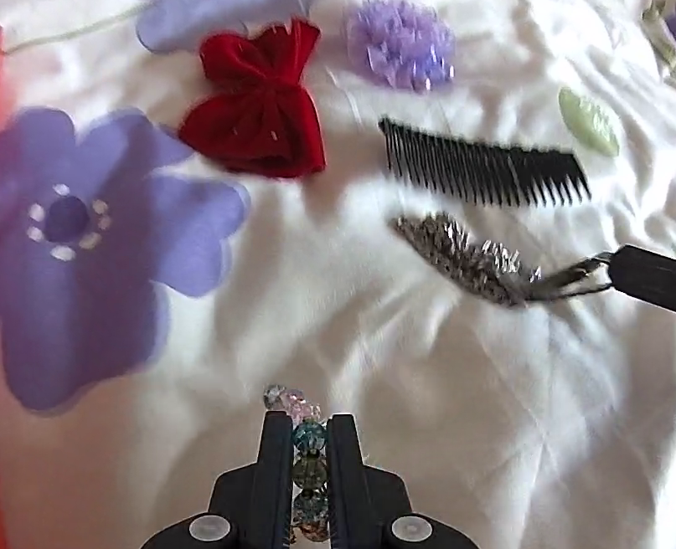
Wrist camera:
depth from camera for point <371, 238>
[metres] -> around 0.235 metres
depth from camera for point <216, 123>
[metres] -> around 0.250 metres
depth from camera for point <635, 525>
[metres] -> around 0.156 metres
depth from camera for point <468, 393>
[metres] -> around 0.194 metres
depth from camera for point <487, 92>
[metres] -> around 0.328 metres
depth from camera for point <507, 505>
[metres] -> around 0.159 metres
